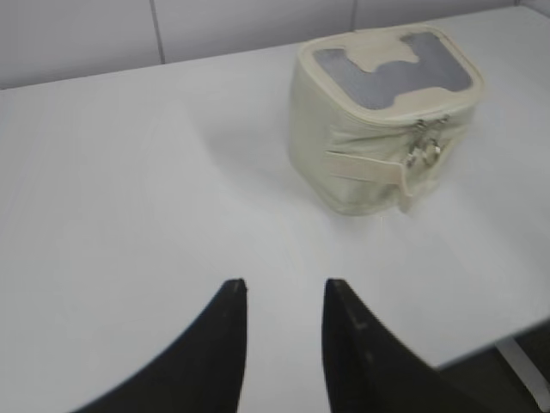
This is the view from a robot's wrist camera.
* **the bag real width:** 7.1 inches
